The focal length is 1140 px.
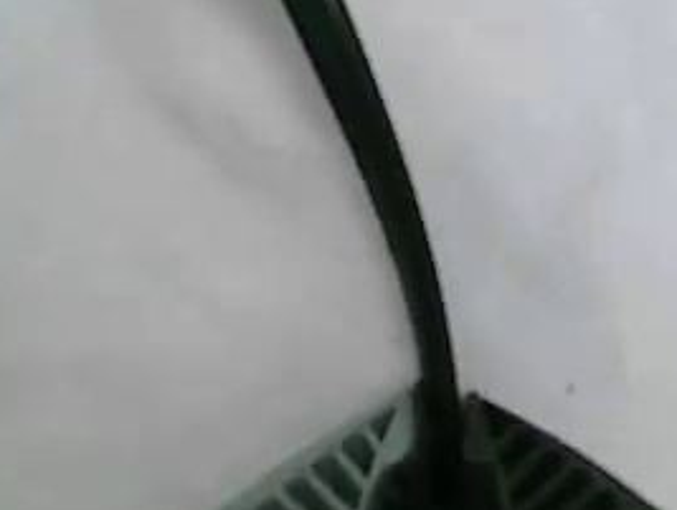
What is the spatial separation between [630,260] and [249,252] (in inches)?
1.52

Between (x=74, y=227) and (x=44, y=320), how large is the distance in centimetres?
1.1

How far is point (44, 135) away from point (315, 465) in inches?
1.66

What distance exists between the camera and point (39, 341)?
0.125 metres

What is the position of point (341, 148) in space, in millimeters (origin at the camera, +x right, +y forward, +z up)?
(0, 115, 11)

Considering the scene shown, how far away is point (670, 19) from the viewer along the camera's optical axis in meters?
0.107

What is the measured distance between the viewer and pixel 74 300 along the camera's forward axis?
0.403 ft

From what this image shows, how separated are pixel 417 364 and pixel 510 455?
0.014 meters

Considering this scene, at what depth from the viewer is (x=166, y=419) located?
125 mm

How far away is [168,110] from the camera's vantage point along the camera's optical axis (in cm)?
11.6

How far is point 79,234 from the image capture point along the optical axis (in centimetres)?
12.1

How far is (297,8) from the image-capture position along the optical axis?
0.108m

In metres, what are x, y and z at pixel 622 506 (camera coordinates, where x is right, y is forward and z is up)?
(0.026, 0.105, -0.023)

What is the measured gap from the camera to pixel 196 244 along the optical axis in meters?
0.119
